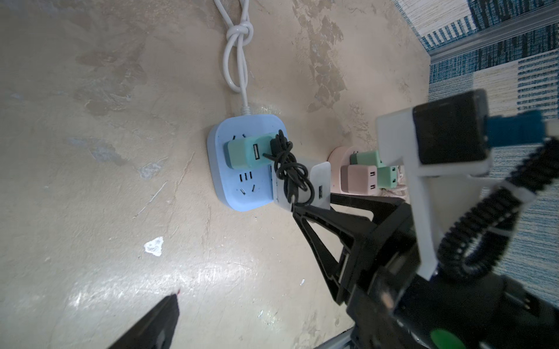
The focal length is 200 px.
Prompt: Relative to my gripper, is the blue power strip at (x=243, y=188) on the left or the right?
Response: Should be left.

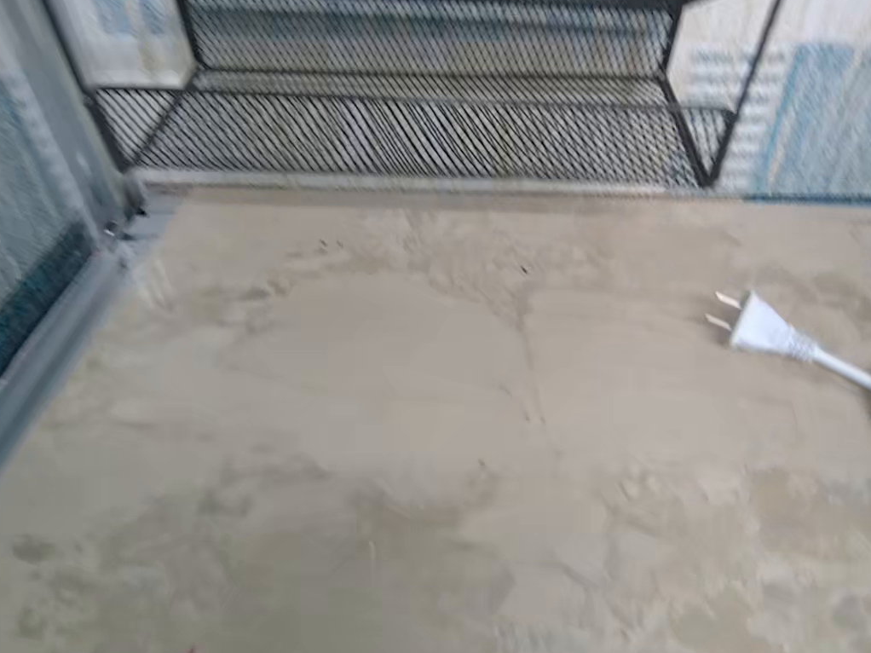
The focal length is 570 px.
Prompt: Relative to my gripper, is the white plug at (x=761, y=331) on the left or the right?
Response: Should be right.

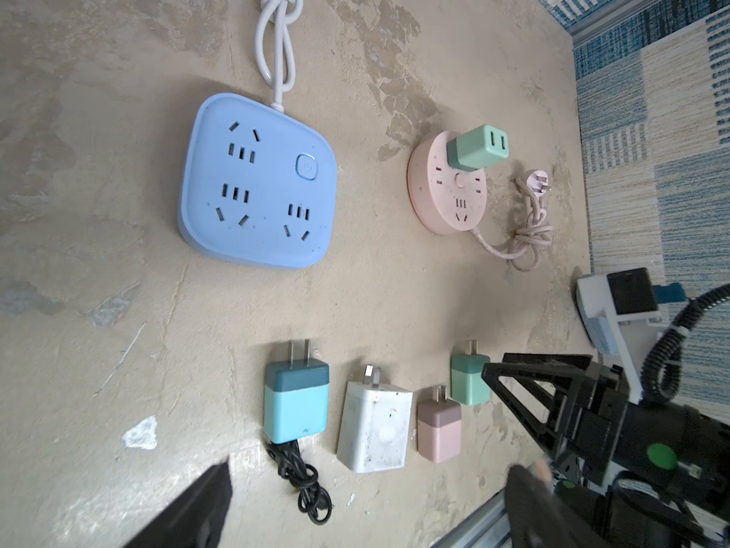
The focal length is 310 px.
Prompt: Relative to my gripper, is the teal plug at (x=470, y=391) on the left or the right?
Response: Should be right.

